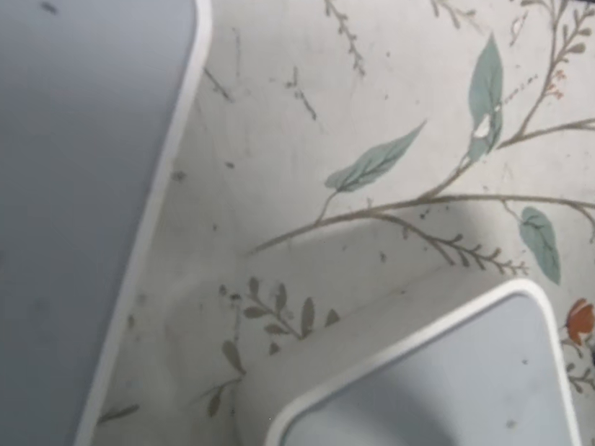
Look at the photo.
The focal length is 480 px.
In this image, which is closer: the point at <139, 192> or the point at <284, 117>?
the point at <139, 192>

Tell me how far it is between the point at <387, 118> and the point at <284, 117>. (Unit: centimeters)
about 2.5 cm

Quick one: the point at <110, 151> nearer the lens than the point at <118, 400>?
yes

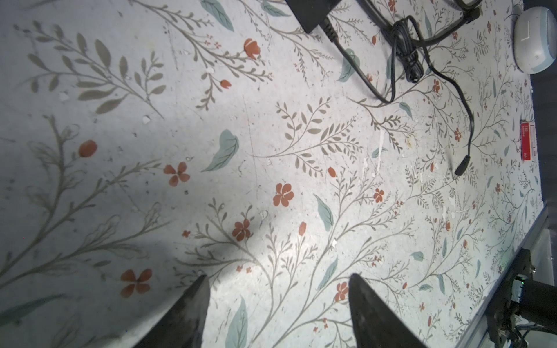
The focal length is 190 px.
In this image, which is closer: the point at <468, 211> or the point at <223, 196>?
the point at <223, 196>

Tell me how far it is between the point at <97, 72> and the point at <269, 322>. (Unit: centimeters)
about 16.6 cm

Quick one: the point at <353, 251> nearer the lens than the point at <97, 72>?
no

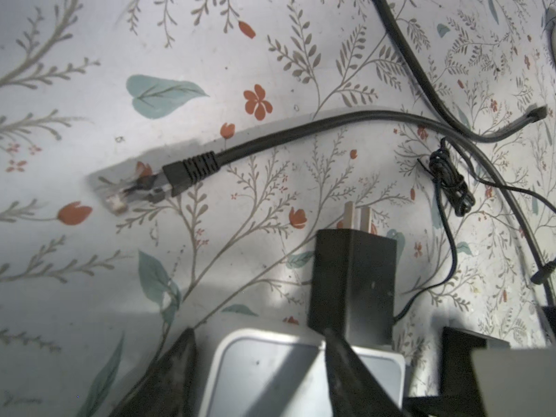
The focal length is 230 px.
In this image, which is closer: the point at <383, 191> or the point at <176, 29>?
the point at <176, 29>

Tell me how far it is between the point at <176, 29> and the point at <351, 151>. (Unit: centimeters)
about 11.3 cm

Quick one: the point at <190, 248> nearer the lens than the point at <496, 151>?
yes

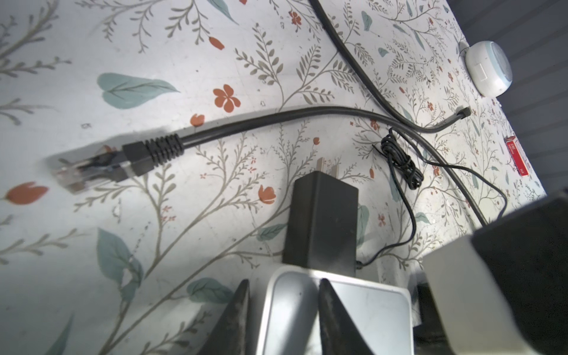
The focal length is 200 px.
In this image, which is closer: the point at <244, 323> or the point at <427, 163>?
the point at <244, 323>

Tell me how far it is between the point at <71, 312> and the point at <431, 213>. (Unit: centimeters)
about 26.7 cm

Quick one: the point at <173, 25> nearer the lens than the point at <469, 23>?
yes

